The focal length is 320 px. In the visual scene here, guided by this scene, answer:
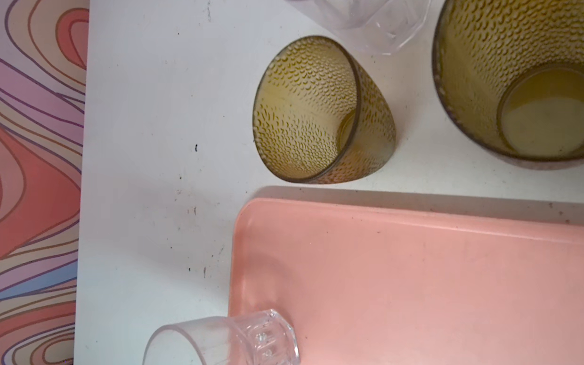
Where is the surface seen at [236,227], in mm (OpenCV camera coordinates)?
(-51, 41, 308)

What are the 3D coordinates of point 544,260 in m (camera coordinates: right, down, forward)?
(0.140, 0.040, 0.154)

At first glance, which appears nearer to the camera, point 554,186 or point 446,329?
point 554,186

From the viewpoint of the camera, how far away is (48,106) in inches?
23.37

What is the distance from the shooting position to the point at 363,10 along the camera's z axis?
0.583 ft

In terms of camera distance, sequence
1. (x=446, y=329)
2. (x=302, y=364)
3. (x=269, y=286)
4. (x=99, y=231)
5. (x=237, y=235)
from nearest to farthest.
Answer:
(x=446, y=329), (x=302, y=364), (x=269, y=286), (x=237, y=235), (x=99, y=231)

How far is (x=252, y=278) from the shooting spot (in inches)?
11.94

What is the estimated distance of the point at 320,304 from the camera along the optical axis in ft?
0.821

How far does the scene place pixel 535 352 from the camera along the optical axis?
0.152m

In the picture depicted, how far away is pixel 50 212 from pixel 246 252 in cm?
45.2

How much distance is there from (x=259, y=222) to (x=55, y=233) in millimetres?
471

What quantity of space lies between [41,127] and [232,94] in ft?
1.373

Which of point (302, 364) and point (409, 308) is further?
point (302, 364)

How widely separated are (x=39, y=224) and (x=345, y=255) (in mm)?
565

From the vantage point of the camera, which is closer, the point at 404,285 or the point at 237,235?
the point at 404,285

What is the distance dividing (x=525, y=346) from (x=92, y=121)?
612 mm

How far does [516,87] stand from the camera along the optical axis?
0.172 metres

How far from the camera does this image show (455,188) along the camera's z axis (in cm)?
19.2

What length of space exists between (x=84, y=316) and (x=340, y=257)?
487 mm

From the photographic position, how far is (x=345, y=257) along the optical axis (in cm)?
23.9

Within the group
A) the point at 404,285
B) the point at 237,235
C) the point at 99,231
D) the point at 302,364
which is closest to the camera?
the point at 404,285

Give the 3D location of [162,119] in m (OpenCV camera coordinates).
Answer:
(-0.153, -0.068, 0.424)

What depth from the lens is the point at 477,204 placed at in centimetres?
18.2
